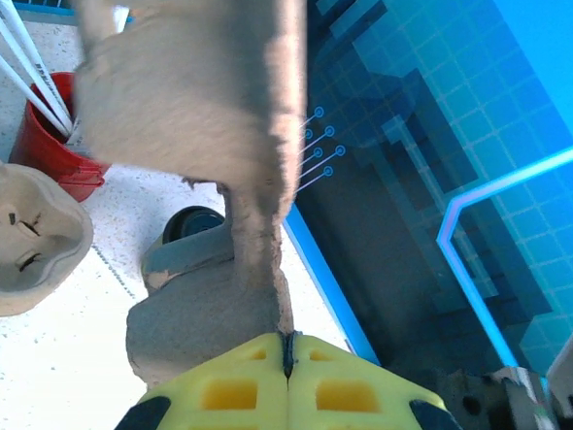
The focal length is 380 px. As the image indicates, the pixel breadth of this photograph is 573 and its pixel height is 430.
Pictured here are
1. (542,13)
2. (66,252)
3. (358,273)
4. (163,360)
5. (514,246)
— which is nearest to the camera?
(163,360)

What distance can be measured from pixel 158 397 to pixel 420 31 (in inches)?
22.07

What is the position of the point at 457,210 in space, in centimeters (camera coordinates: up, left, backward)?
(0.7, -24.5, -53.9)

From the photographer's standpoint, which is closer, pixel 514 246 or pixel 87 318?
pixel 87 318

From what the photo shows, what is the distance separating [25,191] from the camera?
1.072 ft

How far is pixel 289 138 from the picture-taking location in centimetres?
8.7

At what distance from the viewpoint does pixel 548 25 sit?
426 millimetres

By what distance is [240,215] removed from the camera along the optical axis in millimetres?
97

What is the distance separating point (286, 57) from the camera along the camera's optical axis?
0.258 feet

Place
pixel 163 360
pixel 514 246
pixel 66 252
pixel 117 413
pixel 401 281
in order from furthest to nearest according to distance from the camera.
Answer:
pixel 401 281 > pixel 514 246 > pixel 117 413 > pixel 66 252 > pixel 163 360

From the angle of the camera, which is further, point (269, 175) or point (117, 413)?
point (117, 413)

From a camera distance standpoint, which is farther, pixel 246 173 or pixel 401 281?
pixel 401 281

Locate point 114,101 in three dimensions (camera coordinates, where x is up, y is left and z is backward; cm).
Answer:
(2.7, 4.1, -9.0)

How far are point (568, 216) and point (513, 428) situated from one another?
17.83 inches

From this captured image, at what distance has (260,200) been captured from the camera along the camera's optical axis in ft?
0.309

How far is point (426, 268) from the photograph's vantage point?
0.590 m

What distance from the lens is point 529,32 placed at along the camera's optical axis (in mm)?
437

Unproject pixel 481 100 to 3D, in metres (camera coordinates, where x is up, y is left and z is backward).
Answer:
(0.147, -0.250, -0.485)

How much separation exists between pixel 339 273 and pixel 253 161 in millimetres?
624

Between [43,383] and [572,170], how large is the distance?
616 mm

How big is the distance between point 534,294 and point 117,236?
550 millimetres

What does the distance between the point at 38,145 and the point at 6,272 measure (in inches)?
4.61

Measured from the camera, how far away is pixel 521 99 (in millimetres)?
459
